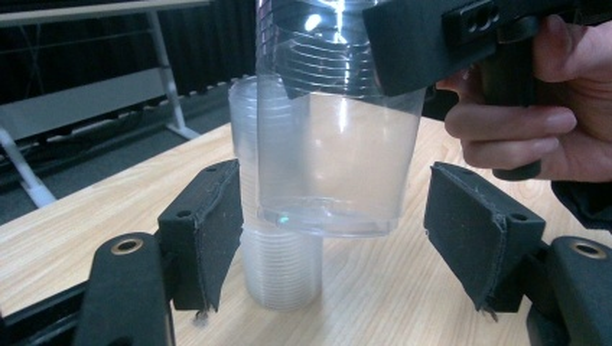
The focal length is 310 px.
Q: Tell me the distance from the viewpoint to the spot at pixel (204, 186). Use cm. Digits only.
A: 8.7
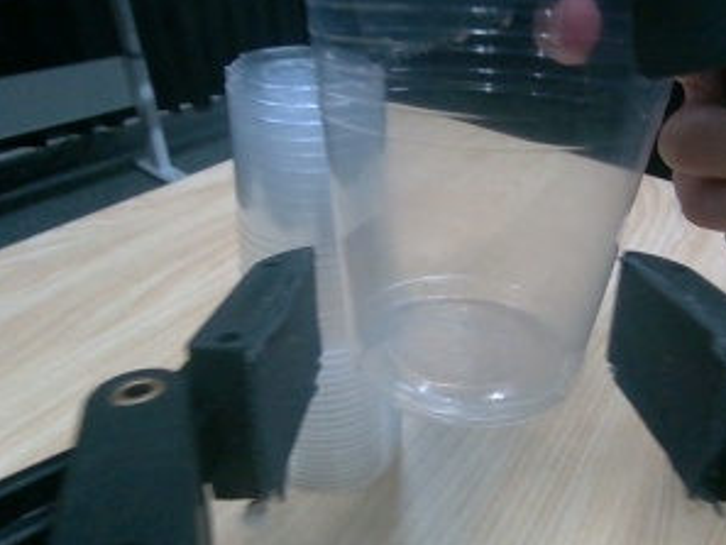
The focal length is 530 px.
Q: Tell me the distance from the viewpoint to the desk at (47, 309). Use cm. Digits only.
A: 36.7
